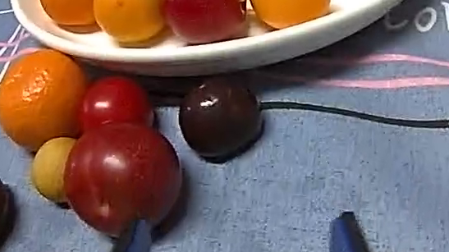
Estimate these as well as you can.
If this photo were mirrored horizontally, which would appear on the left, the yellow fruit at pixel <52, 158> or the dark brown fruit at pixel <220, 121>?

The dark brown fruit

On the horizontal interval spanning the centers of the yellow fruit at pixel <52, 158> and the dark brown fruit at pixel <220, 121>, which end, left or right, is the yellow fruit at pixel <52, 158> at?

Left

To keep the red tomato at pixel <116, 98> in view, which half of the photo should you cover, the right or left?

Right

